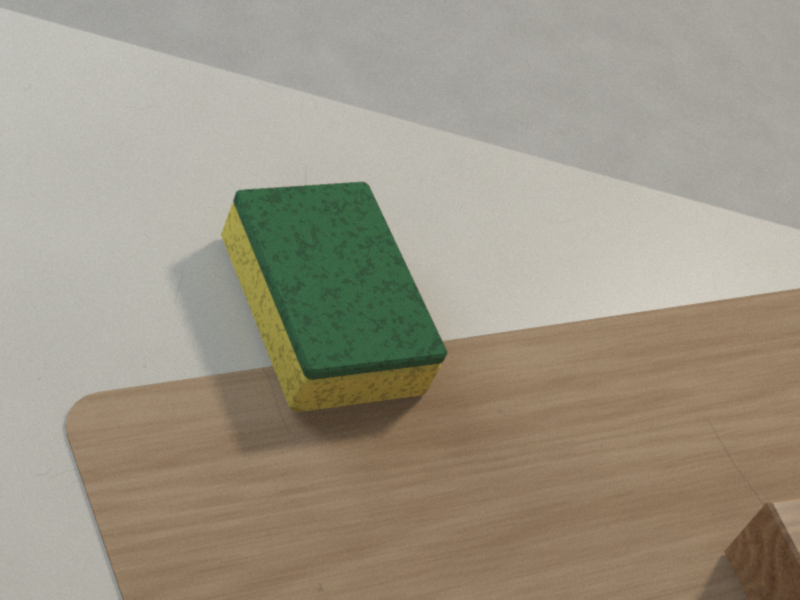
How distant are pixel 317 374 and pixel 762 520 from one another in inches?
6.66

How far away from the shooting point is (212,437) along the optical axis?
57.7 centimetres

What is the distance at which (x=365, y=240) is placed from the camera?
62.5 centimetres

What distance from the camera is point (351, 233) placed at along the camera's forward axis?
625mm

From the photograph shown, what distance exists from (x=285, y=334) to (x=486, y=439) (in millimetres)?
87

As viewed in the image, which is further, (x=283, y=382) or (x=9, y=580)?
(x=283, y=382)

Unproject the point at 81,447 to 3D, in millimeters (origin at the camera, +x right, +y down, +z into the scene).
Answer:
(-108, 50, 558)

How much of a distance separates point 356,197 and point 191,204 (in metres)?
0.066

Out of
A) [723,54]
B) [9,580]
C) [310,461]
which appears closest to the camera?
[9,580]

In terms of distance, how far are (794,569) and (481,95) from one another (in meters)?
1.320

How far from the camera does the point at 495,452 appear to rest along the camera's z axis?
613 millimetres

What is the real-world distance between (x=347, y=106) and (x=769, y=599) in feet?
0.902

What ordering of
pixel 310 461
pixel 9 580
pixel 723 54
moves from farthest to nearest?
pixel 723 54
pixel 310 461
pixel 9 580

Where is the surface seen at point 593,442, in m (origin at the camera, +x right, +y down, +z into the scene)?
(0.074, 0.055, 0.632)

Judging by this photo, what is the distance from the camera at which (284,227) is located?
616mm

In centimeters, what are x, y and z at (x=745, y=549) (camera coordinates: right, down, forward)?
(12.7, 9.2, 60.4)

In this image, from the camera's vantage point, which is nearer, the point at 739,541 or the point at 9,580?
the point at 9,580

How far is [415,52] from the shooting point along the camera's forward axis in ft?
6.134

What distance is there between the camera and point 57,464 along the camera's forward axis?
0.552 meters

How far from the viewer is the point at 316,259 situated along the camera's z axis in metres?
0.611

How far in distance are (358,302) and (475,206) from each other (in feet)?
0.373

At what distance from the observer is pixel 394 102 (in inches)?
70.97

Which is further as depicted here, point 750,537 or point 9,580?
point 750,537
